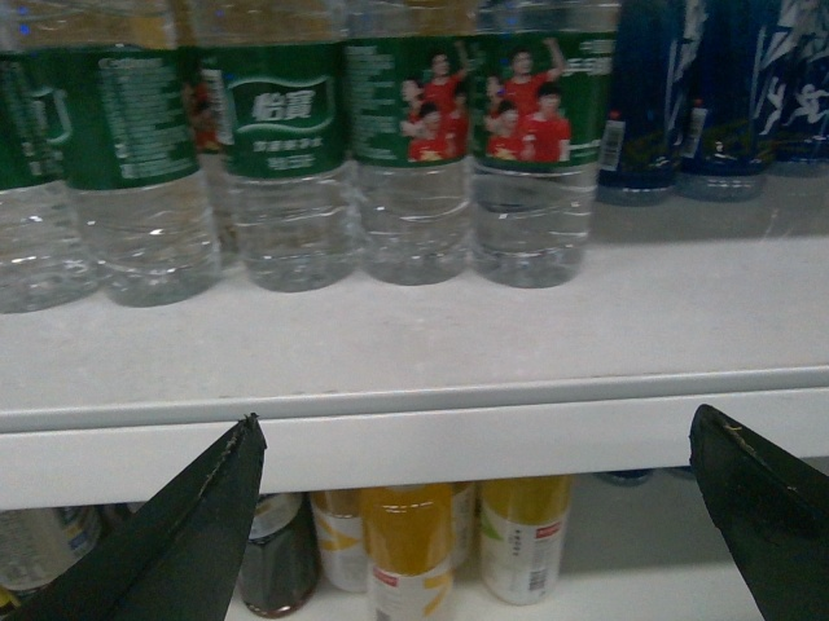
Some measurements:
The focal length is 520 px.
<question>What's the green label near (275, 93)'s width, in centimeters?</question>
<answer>Roughly 5.5 centimeters.</answer>
